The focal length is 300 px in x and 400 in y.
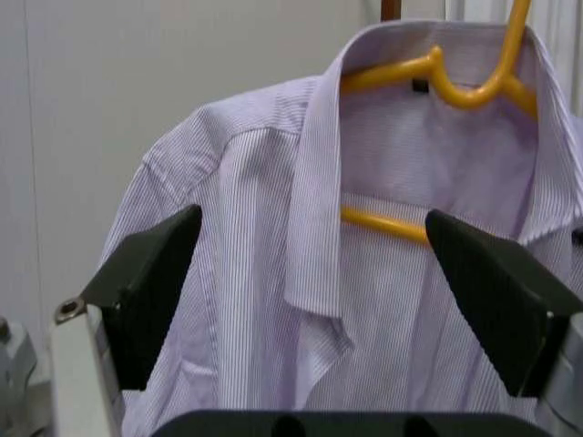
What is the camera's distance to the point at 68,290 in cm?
49.1
